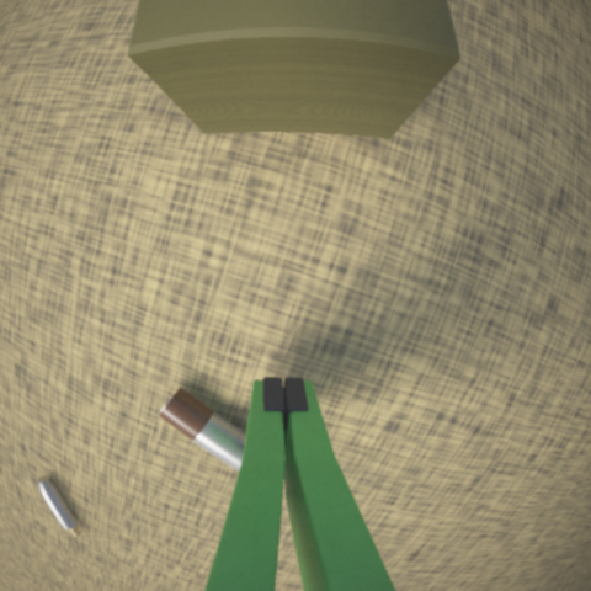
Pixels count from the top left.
Figure out the three-component gripper-frame offset to the block. I need it in inches.
0 inches right / 4 inches up / 0 inches back

What's the left/right, up/down, in/out move that gets the jaws onto the battery, in inches?
1 inch left / 1 inch down / 0 inches forward

The plug: lateral and vertical shift needed to align the TCP, in inches?
5 inches left / 4 inches down

